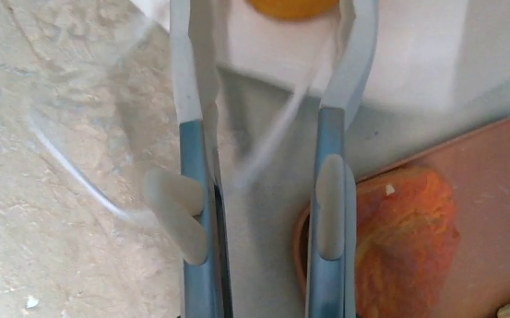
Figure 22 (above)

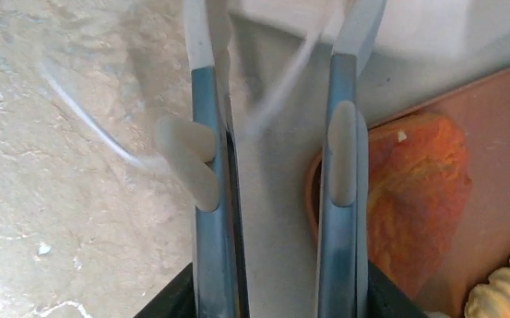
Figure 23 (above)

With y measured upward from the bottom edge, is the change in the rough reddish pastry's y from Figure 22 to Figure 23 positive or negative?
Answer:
positive
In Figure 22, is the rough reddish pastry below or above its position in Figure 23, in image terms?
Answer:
below
